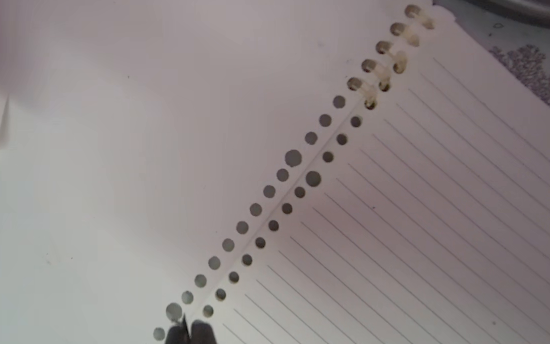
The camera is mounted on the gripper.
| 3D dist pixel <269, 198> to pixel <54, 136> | 4.4 inches. |
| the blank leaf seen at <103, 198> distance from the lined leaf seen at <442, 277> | 6.7 inches. |
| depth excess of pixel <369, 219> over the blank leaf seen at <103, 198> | 1.3 inches. |
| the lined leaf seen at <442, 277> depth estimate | 7.6 inches. |
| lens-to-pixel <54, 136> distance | 5.7 inches. |
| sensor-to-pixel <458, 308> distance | 7.7 inches. |
